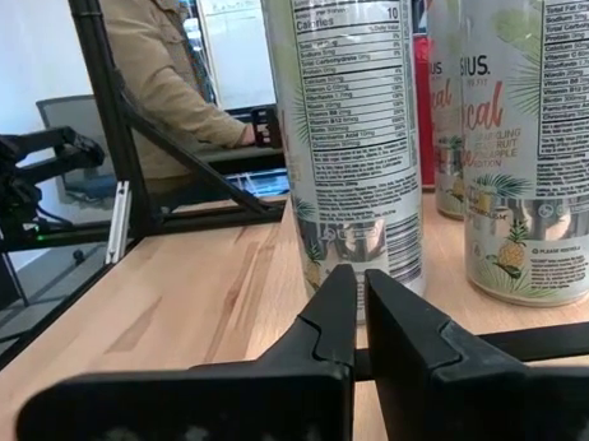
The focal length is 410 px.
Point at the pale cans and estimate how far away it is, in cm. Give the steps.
Position in the image: (352, 134)
Edges: (285, 154), (417, 146)
Apparent span = sqrt((417 - 285)^2 + (154 - 146)^2) = 132 px
Physical span: about 5.1 cm
Distance = focal length * physical span / apparent span = 410 * 5.1 / 132 = 15.8 cm
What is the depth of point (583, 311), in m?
0.170
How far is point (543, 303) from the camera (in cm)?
16.9
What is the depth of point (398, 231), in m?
0.162
